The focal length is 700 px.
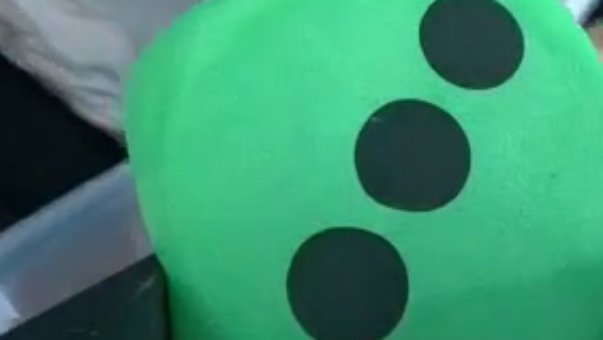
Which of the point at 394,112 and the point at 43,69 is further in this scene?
the point at 43,69

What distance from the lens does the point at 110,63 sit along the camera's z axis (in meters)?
0.86

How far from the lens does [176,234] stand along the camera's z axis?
10.0 cm

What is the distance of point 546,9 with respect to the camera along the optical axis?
10.8 cm

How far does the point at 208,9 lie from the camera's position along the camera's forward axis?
0.354 ft

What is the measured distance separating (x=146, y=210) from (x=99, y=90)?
771 mm

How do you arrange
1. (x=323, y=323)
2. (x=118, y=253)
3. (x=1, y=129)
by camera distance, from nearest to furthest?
(x=323, y=323), (x=118, y=253), (x=1, y=129)

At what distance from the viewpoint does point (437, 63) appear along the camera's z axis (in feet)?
0.34

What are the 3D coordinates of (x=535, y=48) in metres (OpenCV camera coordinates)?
(0.036, -0.019, 0.105)

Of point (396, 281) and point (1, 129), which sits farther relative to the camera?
point (1, 129)

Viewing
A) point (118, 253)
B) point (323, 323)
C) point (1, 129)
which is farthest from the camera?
point (1, 129)

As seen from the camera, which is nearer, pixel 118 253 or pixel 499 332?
pixel 499 332

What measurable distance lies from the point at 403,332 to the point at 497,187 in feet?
0.08

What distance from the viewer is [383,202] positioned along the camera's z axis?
0.329 feet

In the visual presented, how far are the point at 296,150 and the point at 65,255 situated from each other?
178 millimetres

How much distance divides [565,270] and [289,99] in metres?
0.05

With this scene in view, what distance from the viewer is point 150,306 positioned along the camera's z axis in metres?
0.09

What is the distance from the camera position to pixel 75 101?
81.8 centimetres

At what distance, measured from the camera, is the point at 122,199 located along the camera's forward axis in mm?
264

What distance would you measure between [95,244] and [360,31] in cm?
18.6

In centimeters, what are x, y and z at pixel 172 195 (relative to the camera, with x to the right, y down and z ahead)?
(-1.8, 0.4, 10.0)

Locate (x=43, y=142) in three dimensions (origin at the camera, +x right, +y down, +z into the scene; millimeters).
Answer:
(-274, -30, 769)
